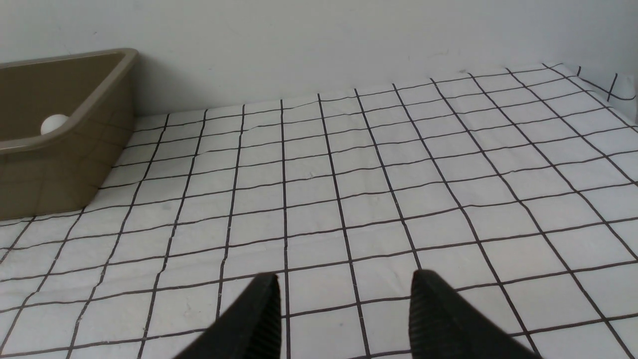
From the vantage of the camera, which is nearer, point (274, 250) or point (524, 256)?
point (524, 256)

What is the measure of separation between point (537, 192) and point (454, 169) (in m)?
0.072

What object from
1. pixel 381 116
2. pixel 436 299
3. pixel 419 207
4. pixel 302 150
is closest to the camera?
pixel 436 299

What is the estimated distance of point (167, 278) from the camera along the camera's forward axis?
339mm

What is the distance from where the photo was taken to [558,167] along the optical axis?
1.303 feet

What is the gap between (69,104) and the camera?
1.825 feet

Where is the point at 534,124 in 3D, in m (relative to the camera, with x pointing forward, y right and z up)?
(0.460, 0.208, 0.064)

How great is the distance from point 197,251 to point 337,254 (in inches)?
4.50

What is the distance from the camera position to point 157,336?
0.298m

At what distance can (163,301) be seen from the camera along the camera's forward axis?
12.64 inches

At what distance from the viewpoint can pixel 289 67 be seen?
0.563m

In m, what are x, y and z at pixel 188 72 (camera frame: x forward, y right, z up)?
(0.559, -0.173, 0.142)

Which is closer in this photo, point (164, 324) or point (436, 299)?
point (436, 299)

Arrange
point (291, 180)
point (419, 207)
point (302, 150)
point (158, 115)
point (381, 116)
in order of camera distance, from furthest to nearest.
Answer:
point (158, 115), point (381, 116), point (302, 150), point (291, 180), point (419, 207)

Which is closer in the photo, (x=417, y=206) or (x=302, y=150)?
(x=417, y=206)

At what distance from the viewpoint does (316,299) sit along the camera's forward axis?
304mm

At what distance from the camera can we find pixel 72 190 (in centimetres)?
41.4

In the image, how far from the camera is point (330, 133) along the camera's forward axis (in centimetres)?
49.9

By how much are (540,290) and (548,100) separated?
0.926 feet

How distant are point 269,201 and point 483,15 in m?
0.347

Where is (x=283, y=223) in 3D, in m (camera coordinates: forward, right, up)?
(0.379, -0.038, -0.030)

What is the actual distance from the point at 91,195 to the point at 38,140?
0.086m

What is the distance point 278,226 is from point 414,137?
181 mm
